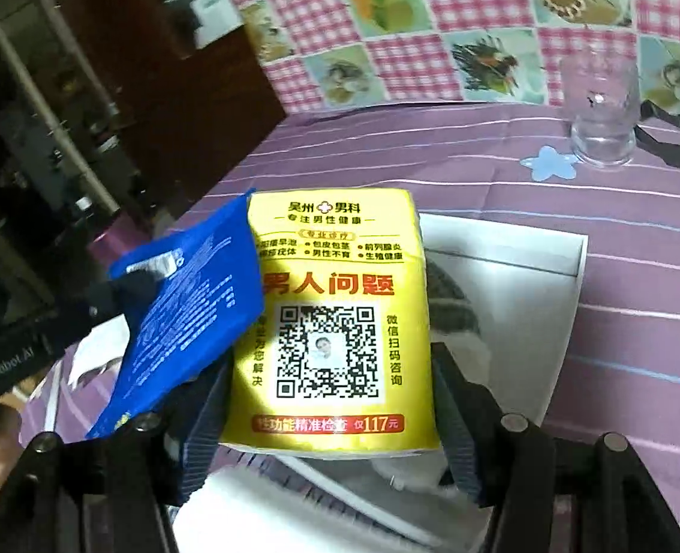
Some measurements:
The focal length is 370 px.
Input: Is the point at (613, 284) or the point at (226, 144) the nearer one?
[A] the point at (226, 144)
[B] the point at (613, 284)
Output: B
Input: How far is the point at (259, 83) located from the point at (226, 144)?
[A] 0.420 m
[B] 0.181 m
[C] 0.276 m
Output: C
Input: is the point at (259, 83) behind the point at (167, 152) depth-wise
[A] No
[B] Yes
Output: A
Input: I need to know which of the point at (122, 304) and the point at (541, 105) is farther from the camera.
[A] the point at (122, 304)
[B] the point at (541, 105)
Output: B
